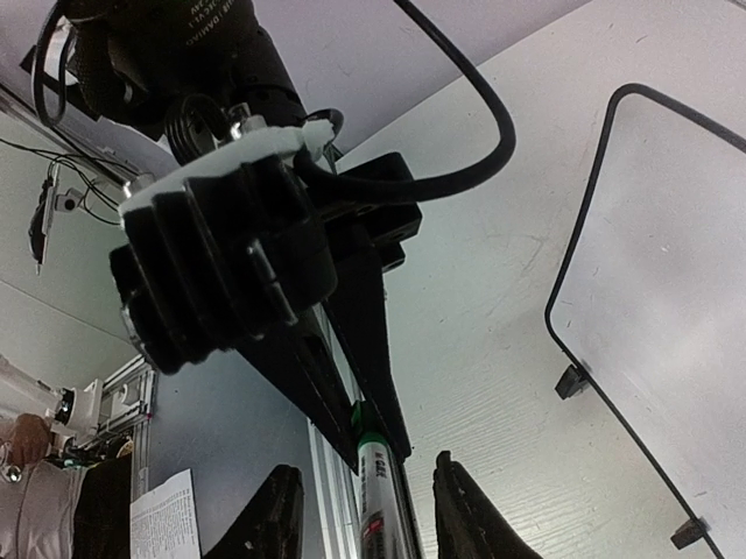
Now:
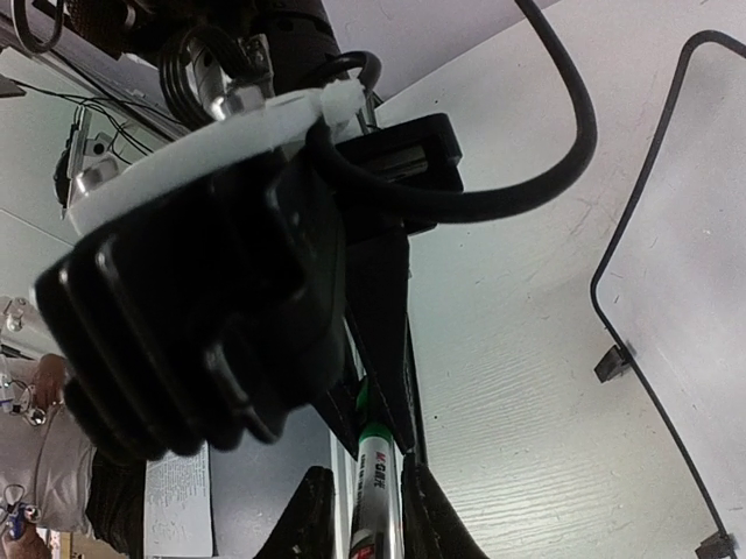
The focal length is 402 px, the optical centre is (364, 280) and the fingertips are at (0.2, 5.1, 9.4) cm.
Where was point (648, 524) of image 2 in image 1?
[623, 522]
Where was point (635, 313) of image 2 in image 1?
[587, 333]
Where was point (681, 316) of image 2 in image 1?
[627, 330]
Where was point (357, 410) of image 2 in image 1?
[353, 426]
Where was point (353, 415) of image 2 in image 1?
[350, 429]
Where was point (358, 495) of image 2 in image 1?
[362, 487]
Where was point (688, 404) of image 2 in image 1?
[643, 407]
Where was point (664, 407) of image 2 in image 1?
[622, 413]
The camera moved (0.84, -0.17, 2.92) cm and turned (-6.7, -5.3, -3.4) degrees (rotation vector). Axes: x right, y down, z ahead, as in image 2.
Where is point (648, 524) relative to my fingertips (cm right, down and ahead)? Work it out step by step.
In image 1: (623, 522)
Lens distortion: significant, but it mostly cancels in the depth
Without the rotation = (623, 522) rotated by (6.7, 5.3, 3.4) degrees = (646, 490)
Disparity in y = 490 - 524 = -34 px
Pixels from centre = 490 - 280 = 210 px
Depth = (focal length × move down - pixels from centre × move ahead) / disparity = (402 × (-0.17) - 210 × 2.92) / (-34) = (-68.34 - 613.2) / (-34) = -681.54 / (-34) = 20.0 cm
Right of the camera ≈ 20.3 cm
Down from the camera ≈ 17.5 cm
From the fingertips = (right, down, depth) - fingertips = (20.3, 17.5, 20.0) - (0.2, 5.1, 9.4) = (20.1, 12.4, 10.6) cm
Between the fingers? no
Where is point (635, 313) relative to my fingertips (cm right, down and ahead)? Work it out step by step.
In image 1: (587, 333)
Lens distortion: too large to triangulate
Depth by eye ≈ 22.3 cm
Right of the camera ≈ 17.8 cm
Down from the camera ≈ 2.2 cm
From the fingertips = (right, down, depth) - fingertips = (17.8, 2.2, 22.3) - (0.2, 5.1, 9.4) = (17.6, -2.9, 12.9) cm
Between the fingers? no
